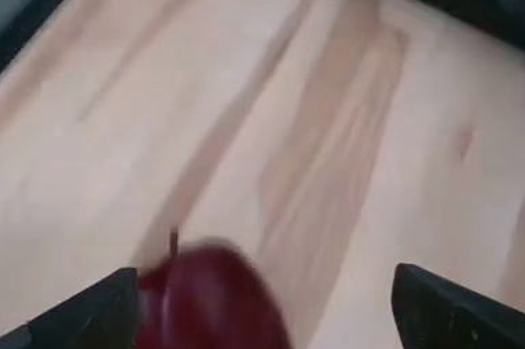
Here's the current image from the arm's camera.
Question: What's the approach distance from the fingertips to the dark red fruit at x=215, y=334? A rough figure will do.
Answer: around 71 millimetres

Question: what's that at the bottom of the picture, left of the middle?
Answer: it's a dark red fruit with a short stem, probably an apple.

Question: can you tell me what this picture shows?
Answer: it's a blurry view of a dark red, apple-like fruit on a light wooden surface, with two dark gripper fingers at the lower edges.

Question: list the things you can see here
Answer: a dark red fruit with a stem, a light wood-grain surface and two black gripper fingers.

